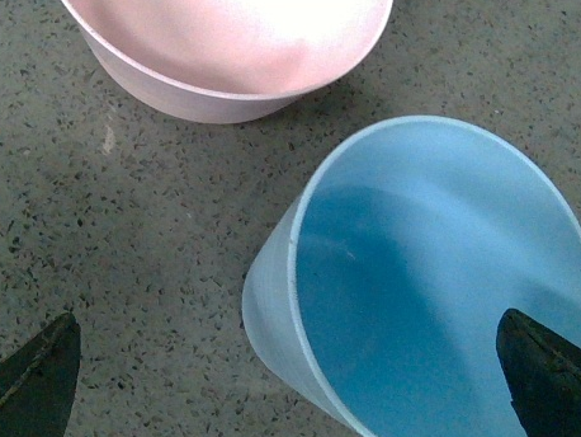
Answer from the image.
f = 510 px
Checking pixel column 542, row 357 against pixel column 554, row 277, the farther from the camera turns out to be pixel column 554, row 277.
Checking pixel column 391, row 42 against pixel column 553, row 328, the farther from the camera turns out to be pixel column 391, row 42.
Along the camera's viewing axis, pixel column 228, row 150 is 7in out.
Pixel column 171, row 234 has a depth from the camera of 7in.
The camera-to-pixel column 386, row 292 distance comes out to 7in.
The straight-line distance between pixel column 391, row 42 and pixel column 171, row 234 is 5in.
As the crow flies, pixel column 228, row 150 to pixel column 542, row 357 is 5in.
